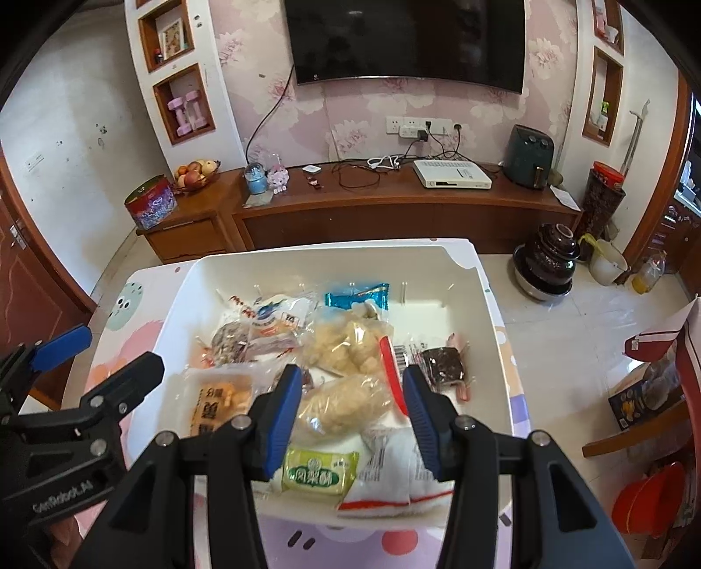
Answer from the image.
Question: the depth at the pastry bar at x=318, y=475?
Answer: ~0.195 m

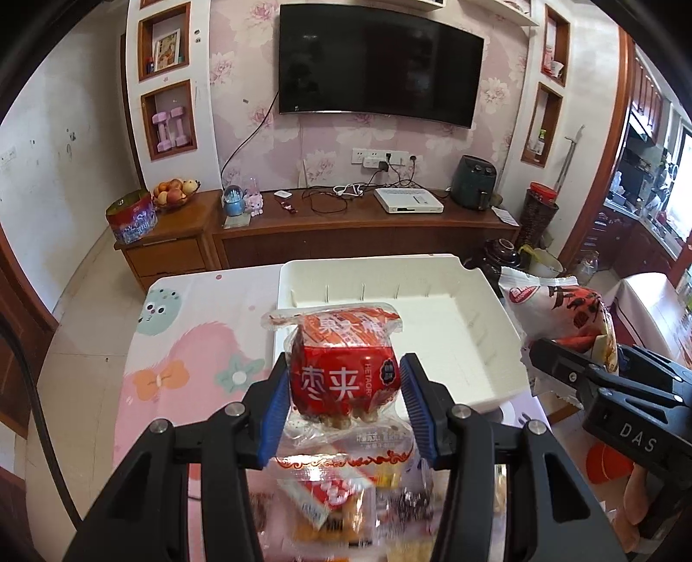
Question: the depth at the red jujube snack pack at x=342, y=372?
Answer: ~0.098 m

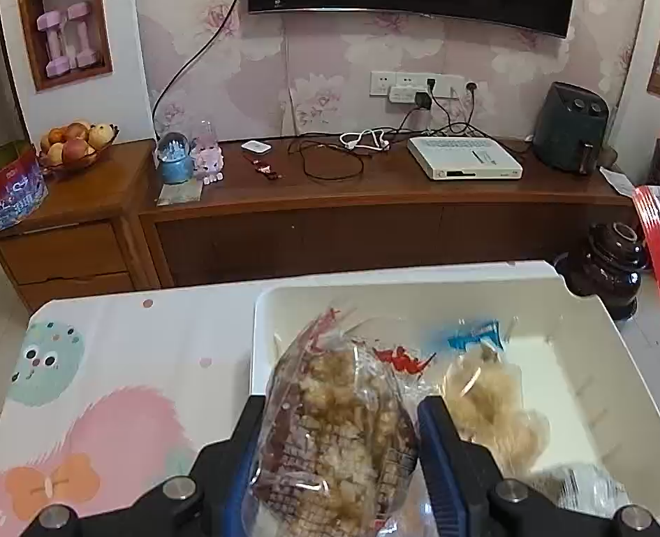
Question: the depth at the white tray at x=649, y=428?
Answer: ~0.255 m

